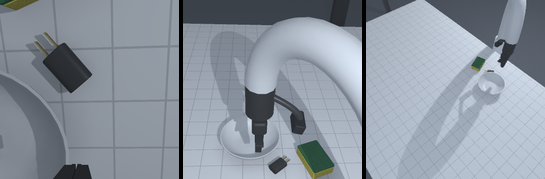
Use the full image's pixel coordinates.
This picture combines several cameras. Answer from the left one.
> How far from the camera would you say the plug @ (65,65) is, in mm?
183
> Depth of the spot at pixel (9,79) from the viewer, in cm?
18.0
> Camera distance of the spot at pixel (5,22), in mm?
199
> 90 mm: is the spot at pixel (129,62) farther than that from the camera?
yep
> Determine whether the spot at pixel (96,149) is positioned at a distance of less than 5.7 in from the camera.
nope
